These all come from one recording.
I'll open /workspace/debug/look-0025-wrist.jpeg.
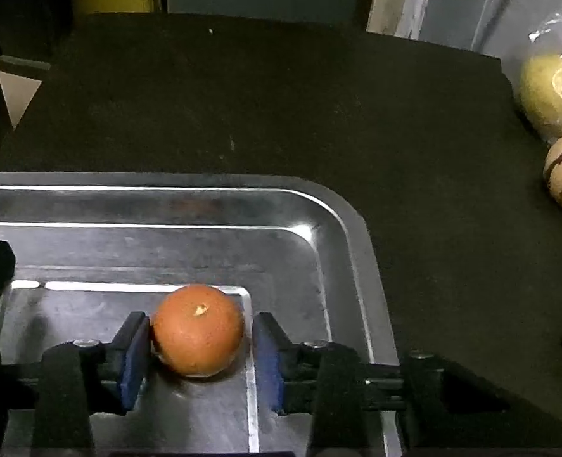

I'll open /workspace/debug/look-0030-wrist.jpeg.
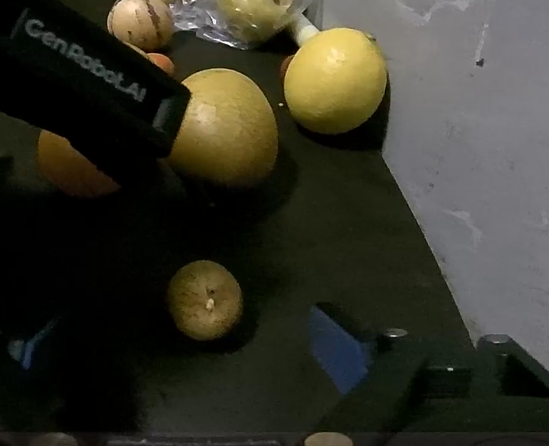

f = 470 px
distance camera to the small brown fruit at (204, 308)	0.156 m
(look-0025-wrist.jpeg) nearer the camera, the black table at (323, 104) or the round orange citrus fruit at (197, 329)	the round orange citrus fruit
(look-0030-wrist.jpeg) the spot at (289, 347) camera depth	0.175 m
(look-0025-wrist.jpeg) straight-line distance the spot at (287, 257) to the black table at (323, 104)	0.122 m
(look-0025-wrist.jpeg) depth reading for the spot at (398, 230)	0.231 m
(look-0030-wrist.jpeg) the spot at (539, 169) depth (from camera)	0.147 m
